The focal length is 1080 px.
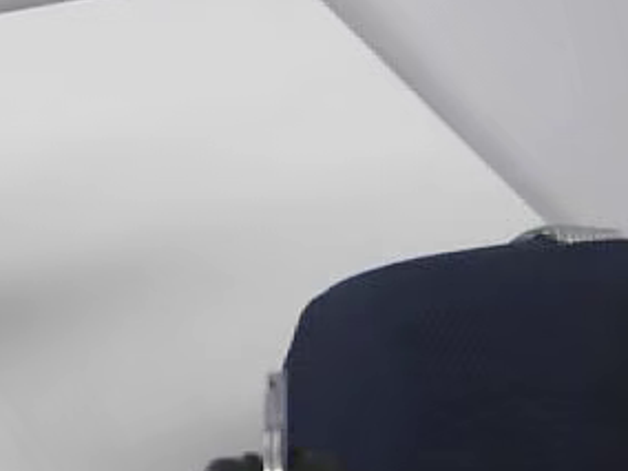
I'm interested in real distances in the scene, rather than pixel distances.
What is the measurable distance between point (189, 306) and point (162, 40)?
0.272m

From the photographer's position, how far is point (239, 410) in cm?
50.5

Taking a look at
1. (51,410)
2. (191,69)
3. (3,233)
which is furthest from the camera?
(191,69)

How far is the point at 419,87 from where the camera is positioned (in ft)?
2.533

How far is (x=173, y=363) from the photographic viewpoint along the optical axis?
0.527m

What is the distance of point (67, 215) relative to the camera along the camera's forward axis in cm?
61.0

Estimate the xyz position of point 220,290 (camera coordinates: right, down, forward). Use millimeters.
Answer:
(-50, 29, 571)

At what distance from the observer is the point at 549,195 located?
0.653 metres

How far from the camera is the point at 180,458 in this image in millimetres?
482

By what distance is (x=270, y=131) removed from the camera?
68.7 centimetres

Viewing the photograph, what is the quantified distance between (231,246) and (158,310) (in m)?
0.064

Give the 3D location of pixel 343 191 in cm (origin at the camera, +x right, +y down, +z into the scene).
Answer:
(1.8, -2.6, 64.4)

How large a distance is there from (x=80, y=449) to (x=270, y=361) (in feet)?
0.339

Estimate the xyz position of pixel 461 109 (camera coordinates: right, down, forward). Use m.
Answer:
(0.097, -0.083, 0.725)

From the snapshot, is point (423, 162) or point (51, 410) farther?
point (423, 162)

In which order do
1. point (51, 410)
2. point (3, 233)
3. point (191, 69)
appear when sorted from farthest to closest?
point (191, 69) > point (3, 233) > point (51, 410)

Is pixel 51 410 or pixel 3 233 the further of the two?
pixel 3 233

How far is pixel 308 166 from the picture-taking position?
66.1 centimetres

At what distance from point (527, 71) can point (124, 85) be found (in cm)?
25.9

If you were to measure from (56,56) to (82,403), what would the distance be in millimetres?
316

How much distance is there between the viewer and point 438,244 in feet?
2.002

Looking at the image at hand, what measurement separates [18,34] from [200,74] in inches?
5.28
